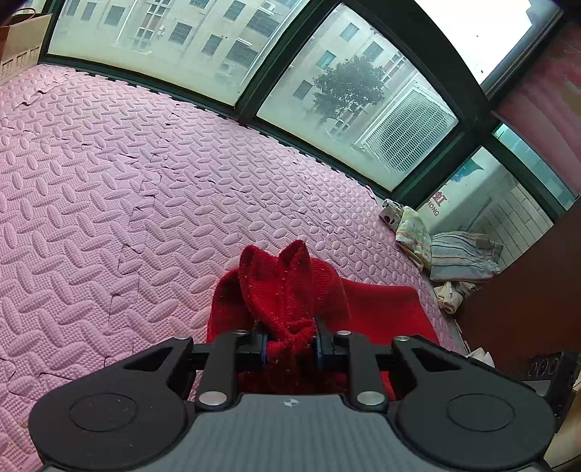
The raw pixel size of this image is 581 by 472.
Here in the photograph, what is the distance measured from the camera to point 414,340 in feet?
0.29

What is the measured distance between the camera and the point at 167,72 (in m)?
0.47

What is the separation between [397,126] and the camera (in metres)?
0.70

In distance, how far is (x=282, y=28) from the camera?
44.3 centimetres

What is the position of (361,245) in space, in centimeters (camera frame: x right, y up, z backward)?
(13.3, 2.0, -50.6)

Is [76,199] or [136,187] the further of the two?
[136,187]

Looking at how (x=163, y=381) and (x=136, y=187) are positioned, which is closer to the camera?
(x=163, y=381)

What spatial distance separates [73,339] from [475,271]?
744 mm

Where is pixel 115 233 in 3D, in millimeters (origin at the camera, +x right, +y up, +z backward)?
(-171, 22, -220)

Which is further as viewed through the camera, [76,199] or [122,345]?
[76,199]

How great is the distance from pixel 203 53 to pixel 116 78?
205 millimetres

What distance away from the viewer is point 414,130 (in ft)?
2.36

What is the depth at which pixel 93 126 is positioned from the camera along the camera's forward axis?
282mm

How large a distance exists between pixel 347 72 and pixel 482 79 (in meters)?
0.48

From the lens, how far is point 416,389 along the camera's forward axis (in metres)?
0.06

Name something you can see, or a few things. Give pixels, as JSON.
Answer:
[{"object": "red sweater", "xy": [290, 289]}]

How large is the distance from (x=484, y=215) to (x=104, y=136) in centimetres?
134.7

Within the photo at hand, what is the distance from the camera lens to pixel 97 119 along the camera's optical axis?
295 mm
